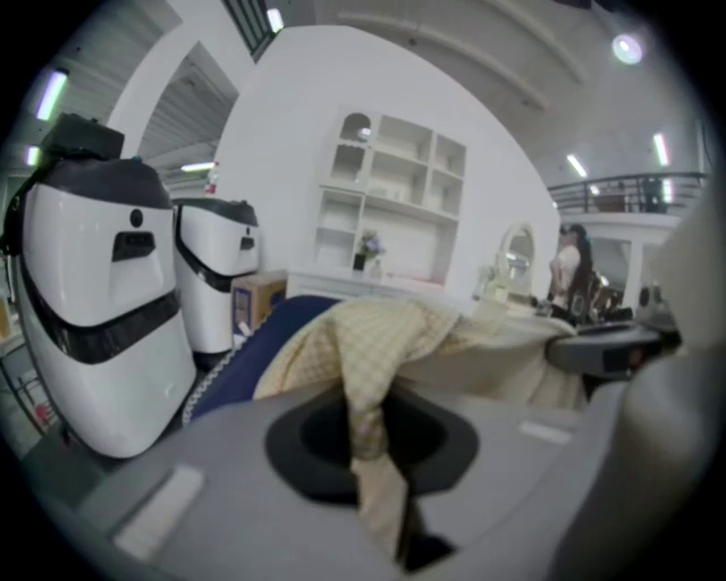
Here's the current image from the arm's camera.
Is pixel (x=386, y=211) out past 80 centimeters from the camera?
Yes.

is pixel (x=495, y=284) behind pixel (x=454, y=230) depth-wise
Yes.

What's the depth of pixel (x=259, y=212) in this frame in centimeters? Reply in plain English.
Its depth is about 113.9 centimeters.

